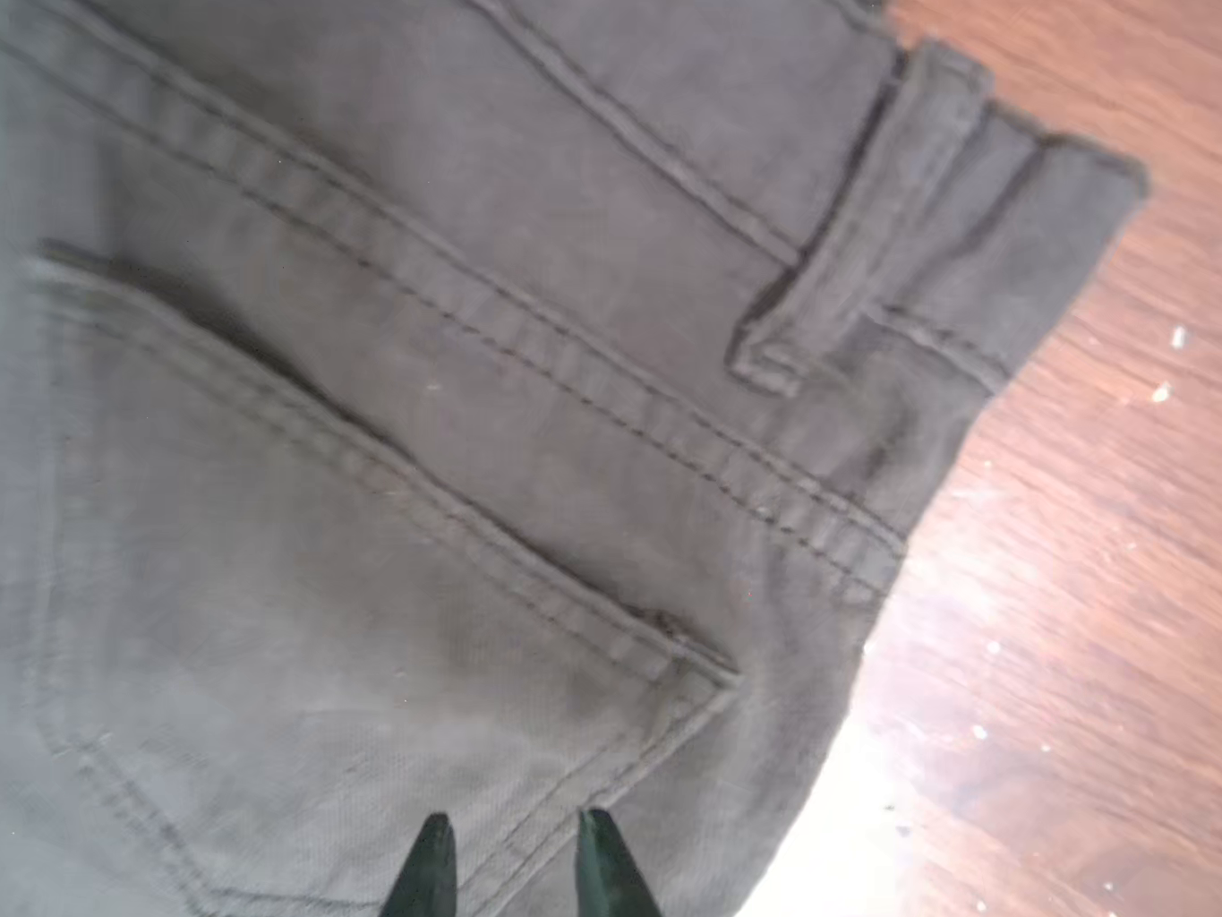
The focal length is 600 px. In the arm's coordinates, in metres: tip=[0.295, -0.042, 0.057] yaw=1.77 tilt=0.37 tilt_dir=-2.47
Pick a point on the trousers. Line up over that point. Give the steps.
Trousers: pixel (440, 349)
Going straight down, the gripper lands at: (562, 742)
Gap right in the image ≈ -0.024 m
Gap up in the image ≈ 0.076 m
Image right, in the arm's axes = (cos(yaw), sin(yaw)) = (cos(1.77), sin(1.77)) = (-0.198, 0.980)
Image up, in the arm's axes = (-sin(yaw), cos(yaw)) = (-0.980, -0.198)
Move = gap right × image right + gap up × image up = -0.024 × (-0.198, 0.980) + 0.076 × (-0.980, -0.198) = (-0.070, -0.039) m
Goal = tip + move = (0.295, -0.042) + (-0.070, -0.039) = (0.225, -0.081) m
Length of the move = √((-0.070)² + (-0.039)²) = 0.080 m
Lined up before the move (within 0.02 m)? 0.080 ≥ 0.02, so no
